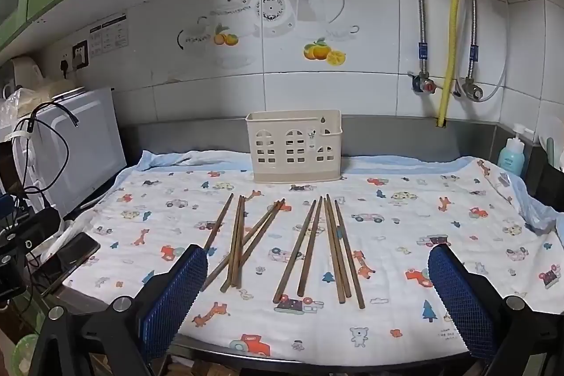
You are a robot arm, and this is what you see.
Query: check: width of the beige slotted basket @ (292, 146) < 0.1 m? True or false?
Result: False
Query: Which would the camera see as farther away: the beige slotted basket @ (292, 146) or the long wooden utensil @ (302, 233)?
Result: It would be the beige slotted basket.
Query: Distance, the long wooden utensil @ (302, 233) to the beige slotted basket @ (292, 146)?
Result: Somewhere around 19.7 cm.
